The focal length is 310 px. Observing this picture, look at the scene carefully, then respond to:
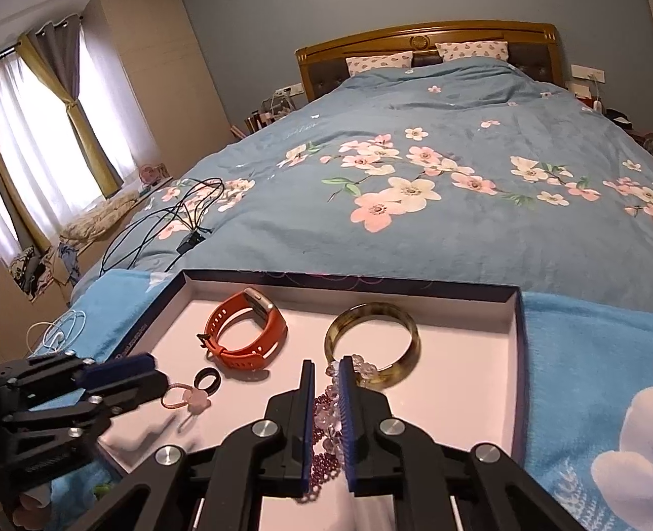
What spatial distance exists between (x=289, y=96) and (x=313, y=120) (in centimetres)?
124.8

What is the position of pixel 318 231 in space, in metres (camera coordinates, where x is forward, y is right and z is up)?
(0.444, -0.011, 0.049)

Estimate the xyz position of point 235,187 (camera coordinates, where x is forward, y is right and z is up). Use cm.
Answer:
(88.3, -27.0, 23.5)

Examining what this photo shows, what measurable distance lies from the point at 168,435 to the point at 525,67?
6.990 feet

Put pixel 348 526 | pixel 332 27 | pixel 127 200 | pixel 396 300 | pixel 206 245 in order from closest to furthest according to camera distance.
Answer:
pixel 348 526
pixel 396 300
pixel 206 245
pixel 332 27
pixel 127 200

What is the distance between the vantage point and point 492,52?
4.111 ft

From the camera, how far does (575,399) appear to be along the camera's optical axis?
12.1 cm

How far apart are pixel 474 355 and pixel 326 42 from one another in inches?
91.48

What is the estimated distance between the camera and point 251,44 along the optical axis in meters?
2.035

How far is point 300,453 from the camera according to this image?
0.067 metres

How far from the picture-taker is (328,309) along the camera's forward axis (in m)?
0.232

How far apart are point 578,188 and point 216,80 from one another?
289.9 cm

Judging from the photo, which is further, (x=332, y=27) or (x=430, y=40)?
(x=332, y=27)

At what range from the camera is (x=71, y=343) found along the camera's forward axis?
12.00 inches

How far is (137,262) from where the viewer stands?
2.240 feet

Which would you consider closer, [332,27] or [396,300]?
[396,300]

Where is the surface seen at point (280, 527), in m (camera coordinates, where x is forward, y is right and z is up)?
(0.116, -0.023, -0.133)

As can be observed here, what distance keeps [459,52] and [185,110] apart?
2.115m

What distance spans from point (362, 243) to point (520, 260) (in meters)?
0.203

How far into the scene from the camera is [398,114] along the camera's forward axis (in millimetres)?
890

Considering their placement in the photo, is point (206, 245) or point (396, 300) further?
point (206, 245)

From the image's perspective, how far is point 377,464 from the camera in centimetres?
6.4

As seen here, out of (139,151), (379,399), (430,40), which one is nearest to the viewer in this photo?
(379,399)
